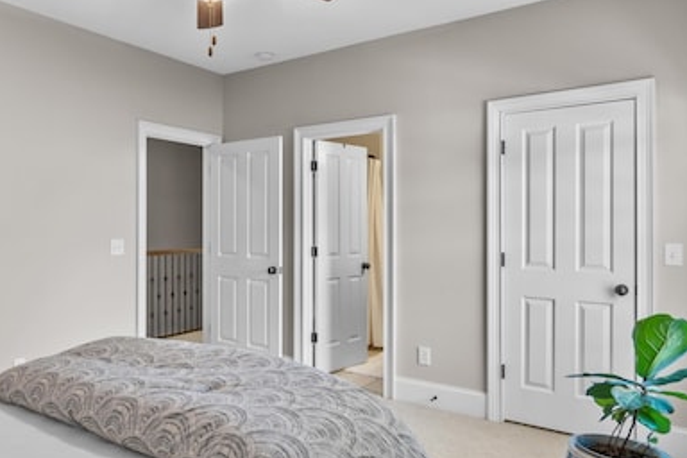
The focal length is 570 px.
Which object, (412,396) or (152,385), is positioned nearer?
(152,385)

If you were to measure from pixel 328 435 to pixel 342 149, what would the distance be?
3.72 metres

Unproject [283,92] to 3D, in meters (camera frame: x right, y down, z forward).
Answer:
(-0.51, -1.12, 4.70)

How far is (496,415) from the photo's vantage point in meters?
3.86

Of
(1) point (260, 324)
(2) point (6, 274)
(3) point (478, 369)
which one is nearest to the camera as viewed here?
(2) point (6, 274)

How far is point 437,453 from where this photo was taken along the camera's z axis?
329 centimetres

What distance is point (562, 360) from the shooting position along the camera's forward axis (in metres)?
3.69

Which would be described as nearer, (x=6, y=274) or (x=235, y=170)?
(x=6, y=274)

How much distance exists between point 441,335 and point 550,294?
75 cm

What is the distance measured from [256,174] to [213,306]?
1.22 metres

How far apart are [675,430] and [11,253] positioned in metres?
3.94

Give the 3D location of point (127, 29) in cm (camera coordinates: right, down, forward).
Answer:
(-149, -138, 379)

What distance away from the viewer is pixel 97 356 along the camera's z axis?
6.76 feet

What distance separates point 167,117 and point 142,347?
273 centimetres

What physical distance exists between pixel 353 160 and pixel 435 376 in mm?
2049

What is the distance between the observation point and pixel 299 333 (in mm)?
4610

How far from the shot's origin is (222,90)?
501 cm

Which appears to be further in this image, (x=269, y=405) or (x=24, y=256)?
(x=24, y=256)

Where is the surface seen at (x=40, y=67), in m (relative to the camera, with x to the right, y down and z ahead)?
(-1.97, -1.06, 3.48)

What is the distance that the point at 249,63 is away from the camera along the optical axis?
4688mm

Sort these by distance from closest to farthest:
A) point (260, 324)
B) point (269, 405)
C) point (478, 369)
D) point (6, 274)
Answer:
point (269, 405) → point (6, 274) → point (478, 369) → point (260, 324)

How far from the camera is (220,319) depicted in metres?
4.83

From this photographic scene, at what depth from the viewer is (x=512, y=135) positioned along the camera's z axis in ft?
12.5
